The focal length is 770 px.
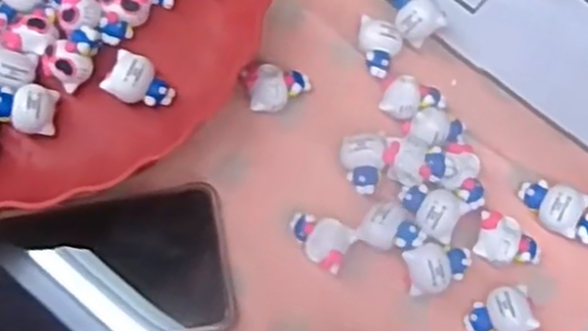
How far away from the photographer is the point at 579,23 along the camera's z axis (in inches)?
16.92

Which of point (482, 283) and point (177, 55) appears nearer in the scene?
point (482, 283)

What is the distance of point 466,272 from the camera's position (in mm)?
394

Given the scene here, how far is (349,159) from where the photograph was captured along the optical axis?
0.404 meters

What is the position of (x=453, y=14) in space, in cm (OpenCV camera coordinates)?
(9.0, -8.5, 42.9)

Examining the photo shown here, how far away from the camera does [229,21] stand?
1.421 feet

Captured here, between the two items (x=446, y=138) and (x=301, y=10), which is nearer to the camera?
(x=446, y=138)

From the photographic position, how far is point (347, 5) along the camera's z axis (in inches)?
17.63

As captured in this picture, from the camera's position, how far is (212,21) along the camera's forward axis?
0.435m

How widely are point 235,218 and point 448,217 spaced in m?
0.112

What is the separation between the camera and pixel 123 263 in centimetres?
39.2

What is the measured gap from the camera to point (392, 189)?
40.8cm

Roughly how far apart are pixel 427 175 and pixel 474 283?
61 millimetres

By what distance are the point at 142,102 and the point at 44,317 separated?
120 mm

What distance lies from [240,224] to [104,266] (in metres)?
0.072

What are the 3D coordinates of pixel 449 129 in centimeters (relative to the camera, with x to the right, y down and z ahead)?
(8.3, -1.9, 40.6)

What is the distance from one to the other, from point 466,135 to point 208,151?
14.1 cm

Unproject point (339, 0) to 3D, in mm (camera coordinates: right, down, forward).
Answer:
(27, -97, 449)

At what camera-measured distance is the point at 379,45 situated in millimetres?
421

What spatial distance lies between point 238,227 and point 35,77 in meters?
0.136
